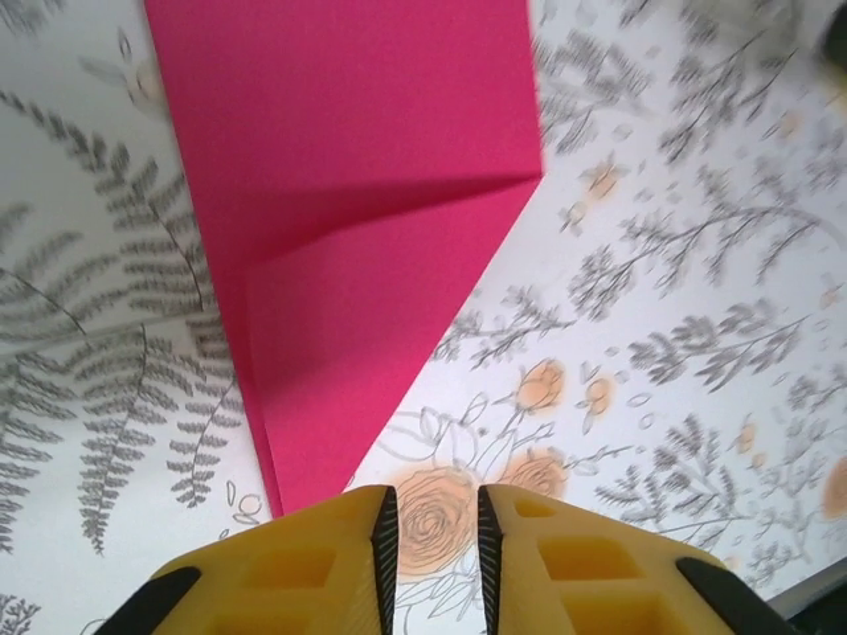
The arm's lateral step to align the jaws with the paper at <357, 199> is 2.0cm left.
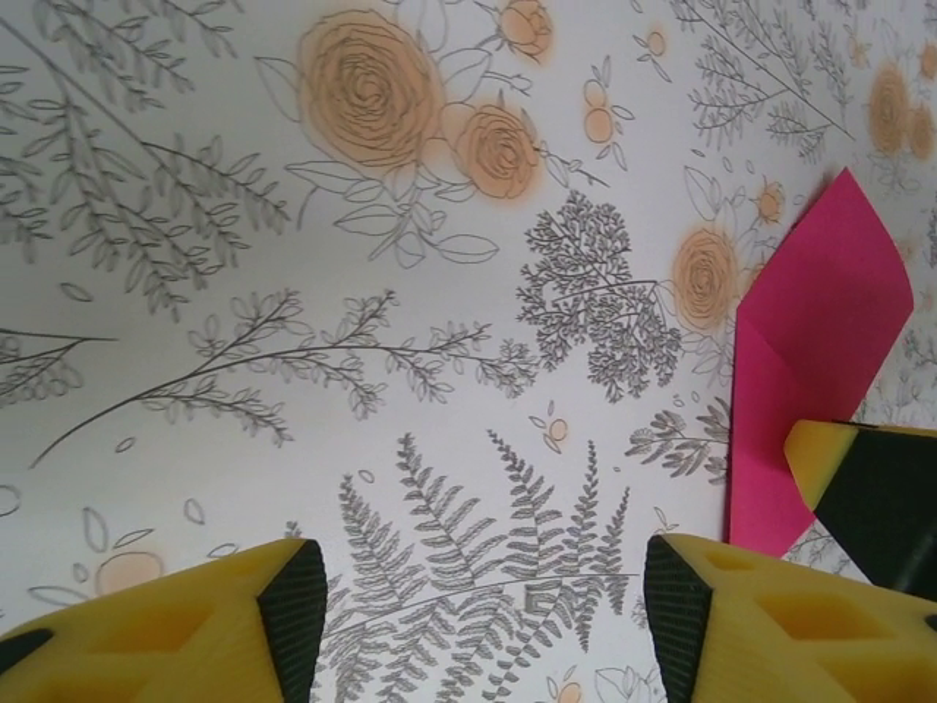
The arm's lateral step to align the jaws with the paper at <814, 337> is 16.1cm right.
